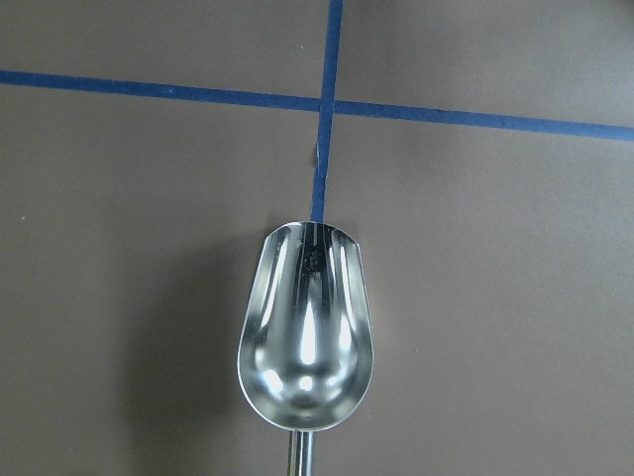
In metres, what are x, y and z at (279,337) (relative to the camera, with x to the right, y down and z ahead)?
(-0.028, 0.074, 0.337)

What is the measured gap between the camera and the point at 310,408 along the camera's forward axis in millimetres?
335

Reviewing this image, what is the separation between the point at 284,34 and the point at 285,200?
0.125 meters

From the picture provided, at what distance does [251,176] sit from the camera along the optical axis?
1.157ft

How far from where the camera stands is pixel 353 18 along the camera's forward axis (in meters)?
0.345

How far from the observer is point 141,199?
0.351m

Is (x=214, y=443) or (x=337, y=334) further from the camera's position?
(x=214, y=443)

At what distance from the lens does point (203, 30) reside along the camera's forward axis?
0.342 meters

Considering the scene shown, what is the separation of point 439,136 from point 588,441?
0.281 metres

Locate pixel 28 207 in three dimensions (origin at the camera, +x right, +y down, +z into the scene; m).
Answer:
(-0.221, -0.022, 0.349)

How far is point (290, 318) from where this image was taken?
338 mm

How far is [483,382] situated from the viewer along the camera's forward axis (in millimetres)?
372

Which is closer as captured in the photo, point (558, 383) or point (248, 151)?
point (248, 151)

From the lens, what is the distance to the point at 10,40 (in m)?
0.338

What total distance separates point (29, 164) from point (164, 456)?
0.827ft

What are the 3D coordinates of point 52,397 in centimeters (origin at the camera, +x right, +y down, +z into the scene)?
(-21.1, 12.7, 36.1)

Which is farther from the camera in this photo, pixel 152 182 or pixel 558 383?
pixel 558 383

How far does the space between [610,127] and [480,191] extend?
0.114 meters

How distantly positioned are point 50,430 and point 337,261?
0.266m

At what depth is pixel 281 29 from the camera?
0.344 m

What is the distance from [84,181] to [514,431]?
396 millimetres
